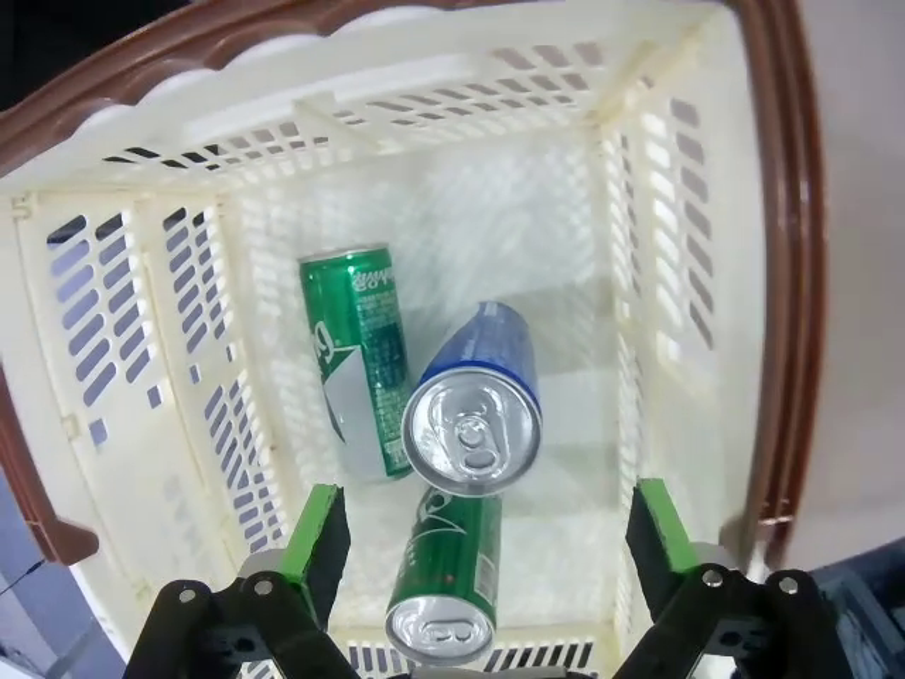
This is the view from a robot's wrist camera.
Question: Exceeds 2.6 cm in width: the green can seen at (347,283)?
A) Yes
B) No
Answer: A) Yes

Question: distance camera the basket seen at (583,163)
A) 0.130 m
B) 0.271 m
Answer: B) 0.271 m

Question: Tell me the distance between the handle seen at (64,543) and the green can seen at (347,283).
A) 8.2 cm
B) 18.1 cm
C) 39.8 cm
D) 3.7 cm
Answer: B) 18.1 cm

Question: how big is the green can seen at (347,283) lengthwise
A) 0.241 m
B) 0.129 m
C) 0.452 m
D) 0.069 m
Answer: B) 0.129 m

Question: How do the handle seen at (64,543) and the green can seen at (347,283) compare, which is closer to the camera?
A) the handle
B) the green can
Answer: A) the handle

